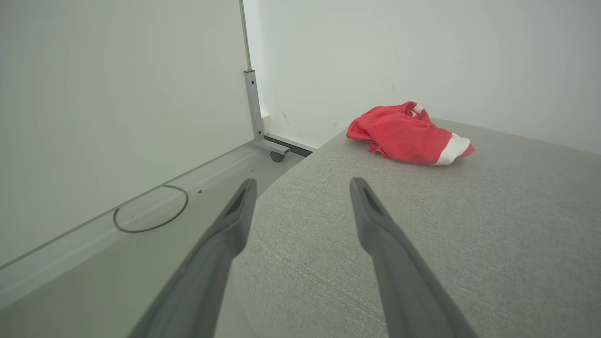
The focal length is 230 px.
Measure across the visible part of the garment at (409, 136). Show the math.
Actual size ≈ 16.2 cm
Opposite edges: (368, 111), (451, 162)
Size in pixels = sqrt((451 - 368)^2 + (162 - 111)^2) = 97 px
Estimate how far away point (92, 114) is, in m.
0.562
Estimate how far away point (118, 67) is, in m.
0.572
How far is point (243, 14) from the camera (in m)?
0.801
